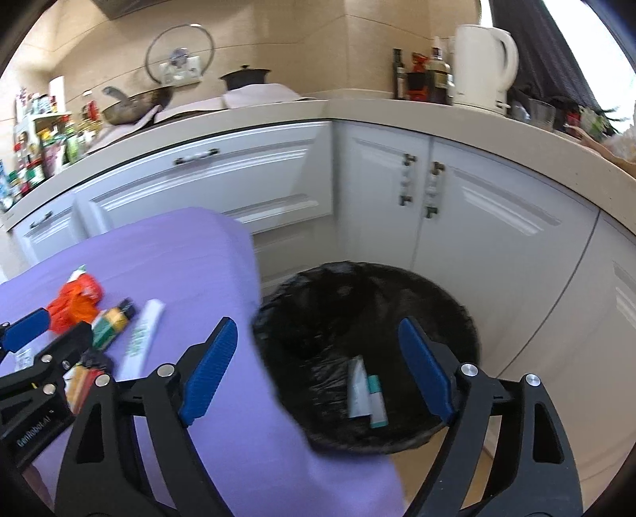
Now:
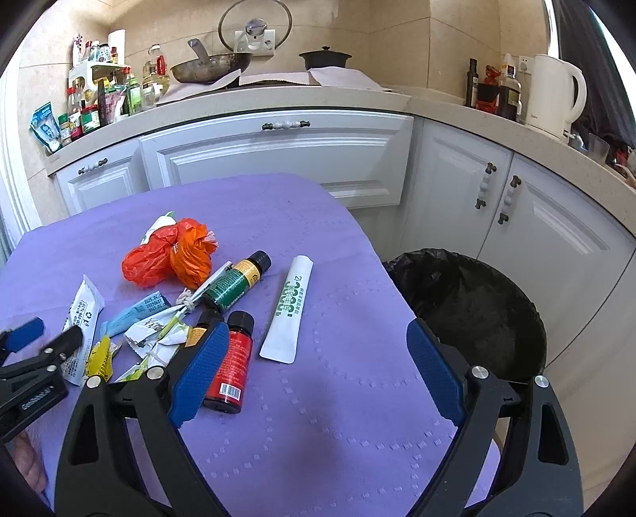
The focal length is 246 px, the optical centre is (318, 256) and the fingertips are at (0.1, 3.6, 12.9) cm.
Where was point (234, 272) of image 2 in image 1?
[106, 319]
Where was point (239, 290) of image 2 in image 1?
[109, 334]
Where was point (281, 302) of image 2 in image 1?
[131, 344]
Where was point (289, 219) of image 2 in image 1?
[168, 260]
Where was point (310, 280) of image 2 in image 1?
[159, 320]
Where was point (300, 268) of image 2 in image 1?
[148, 311]
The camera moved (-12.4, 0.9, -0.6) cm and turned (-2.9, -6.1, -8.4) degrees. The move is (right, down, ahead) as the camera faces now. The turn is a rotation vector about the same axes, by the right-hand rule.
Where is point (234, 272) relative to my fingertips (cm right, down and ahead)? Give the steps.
In image 1: (106, 319)
Lens distortion: too large to triangulate
Depth by eye ≈ 19.1 cm
Right of the camera ≈ -6.9 cm
Down from the camera ≈ 1.3 cm
From the fingertips = (right, down, depth) - fingertips = (-6.9, 1.3, 19.1) - (0.1, 3.6, 12.9) = (-7.0, -2.3, 6.2) cm
Between the fingers? no
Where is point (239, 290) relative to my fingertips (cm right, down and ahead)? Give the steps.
In image 1: (109, 334)
Lens distortion: too large to triangulate
Depth by eye ≈ 18.7 cm
Right of the camera ≈ -6.3 cm
Down from the camera ≈ 2.7 cm
From the fingertips = (right, down, depth) - fingertips = (-6.3, 2.7, 18.7) - (0.1, 3.6, 12.9) = (-6.4, -0.9, 5.8) cm
Between the fingers? no
